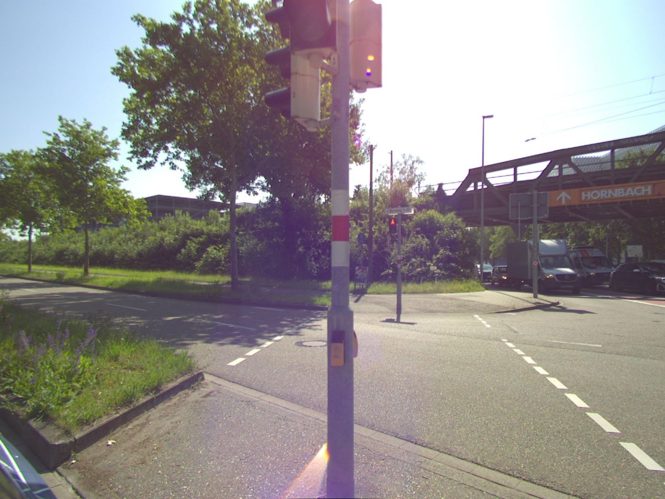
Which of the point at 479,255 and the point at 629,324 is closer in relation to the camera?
the point at 629,324

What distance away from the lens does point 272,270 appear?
1276 inches

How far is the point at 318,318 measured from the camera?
13.0 metres

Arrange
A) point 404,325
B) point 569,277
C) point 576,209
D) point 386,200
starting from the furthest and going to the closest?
point 386,200 > point 576,209 > point 569,277 > point 404,325

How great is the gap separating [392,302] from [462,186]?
57.7 feet

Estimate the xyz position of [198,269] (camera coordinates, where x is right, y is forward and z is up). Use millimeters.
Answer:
(-11988, 37177, -1763)

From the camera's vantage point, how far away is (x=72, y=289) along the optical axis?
2601 cm

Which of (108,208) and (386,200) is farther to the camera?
(386,200)

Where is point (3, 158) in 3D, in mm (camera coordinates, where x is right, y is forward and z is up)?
(-31428, 39991, 8436)

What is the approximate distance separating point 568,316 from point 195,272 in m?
33.9

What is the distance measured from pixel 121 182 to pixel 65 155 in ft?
12.9

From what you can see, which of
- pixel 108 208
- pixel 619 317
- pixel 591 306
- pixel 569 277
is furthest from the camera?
pixel 108 208

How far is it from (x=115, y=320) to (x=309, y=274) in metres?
18.5

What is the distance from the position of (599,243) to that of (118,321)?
69.9 meters

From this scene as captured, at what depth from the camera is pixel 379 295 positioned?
1969 centimetres

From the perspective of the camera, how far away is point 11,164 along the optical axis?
38163mm

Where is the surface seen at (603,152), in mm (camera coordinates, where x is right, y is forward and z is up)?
(16911, 25643, 5846)

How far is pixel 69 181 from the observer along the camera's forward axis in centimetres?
3141

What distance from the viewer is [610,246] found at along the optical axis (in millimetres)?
61869

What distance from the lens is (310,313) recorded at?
45.8 feet

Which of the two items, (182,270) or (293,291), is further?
(182,270)

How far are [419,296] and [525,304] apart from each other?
177 inches

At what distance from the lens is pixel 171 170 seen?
20.6m
